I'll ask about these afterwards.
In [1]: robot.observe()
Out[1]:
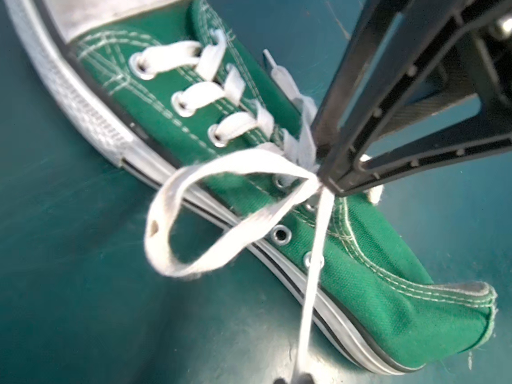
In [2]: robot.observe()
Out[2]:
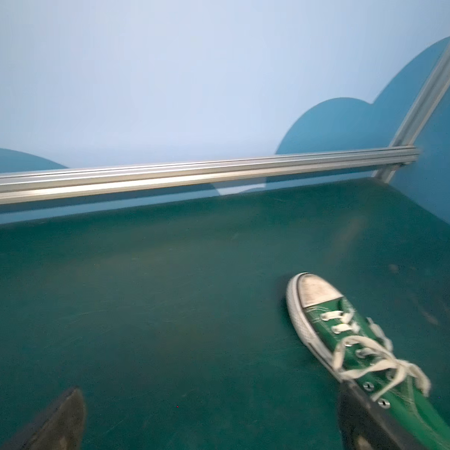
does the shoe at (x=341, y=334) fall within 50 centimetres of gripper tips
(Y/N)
Y
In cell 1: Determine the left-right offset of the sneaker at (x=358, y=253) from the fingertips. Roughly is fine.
Right: 3 centimetres
